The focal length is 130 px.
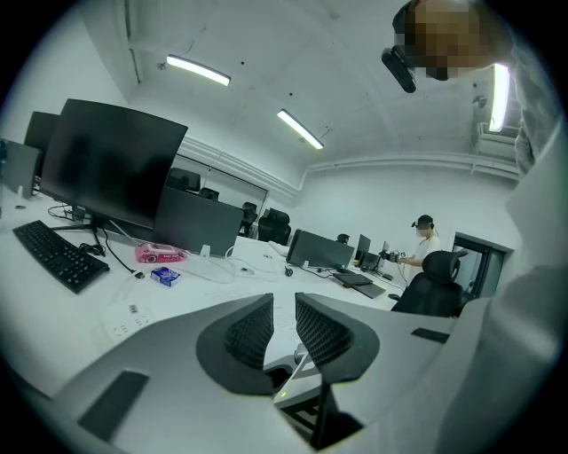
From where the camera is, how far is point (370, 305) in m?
0.581

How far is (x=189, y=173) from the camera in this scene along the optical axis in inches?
39.72

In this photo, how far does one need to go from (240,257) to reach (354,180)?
3164mm

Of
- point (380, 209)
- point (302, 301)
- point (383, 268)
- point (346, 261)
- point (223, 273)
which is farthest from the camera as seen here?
point (380, 209)

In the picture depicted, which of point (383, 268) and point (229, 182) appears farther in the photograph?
point (229, 182)

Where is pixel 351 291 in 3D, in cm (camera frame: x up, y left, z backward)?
(-38.0, -41.9, -73.3)

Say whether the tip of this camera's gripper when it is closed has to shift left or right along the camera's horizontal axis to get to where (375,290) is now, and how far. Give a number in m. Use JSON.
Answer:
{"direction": "right", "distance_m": 0.655}

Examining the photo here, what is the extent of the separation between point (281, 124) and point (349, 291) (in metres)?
3.636

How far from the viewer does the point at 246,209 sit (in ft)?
9.563

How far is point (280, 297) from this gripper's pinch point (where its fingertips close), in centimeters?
37.5

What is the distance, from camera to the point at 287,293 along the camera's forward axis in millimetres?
488

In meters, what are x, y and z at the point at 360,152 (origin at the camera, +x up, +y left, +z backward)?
(1.934, -1.912, -2.801)

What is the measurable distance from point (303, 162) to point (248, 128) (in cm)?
187.7

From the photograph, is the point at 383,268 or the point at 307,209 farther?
the point at 307,209

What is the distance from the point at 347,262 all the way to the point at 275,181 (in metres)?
2.975

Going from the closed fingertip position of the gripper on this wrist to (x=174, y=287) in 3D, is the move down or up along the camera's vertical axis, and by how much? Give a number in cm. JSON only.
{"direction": "down", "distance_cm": 10.6}

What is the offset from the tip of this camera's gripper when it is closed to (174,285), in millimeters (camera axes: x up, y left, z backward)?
(-102, 314, -190)

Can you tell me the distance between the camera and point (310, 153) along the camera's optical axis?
11.955ft

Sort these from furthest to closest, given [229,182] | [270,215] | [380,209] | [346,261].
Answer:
[229,182], [380,209], [270,215], [346,261]

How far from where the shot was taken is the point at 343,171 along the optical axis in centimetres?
315.9

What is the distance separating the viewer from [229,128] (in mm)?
2588

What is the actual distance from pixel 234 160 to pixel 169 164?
298.2 cm

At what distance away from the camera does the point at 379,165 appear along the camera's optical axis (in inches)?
96.39

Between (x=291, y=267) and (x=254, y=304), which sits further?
(x=291, y=267)

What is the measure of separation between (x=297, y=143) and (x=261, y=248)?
3.441m

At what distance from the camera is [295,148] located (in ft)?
11.841

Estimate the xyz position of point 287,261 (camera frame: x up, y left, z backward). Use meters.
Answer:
(-0.206, -0.028, -0.862)
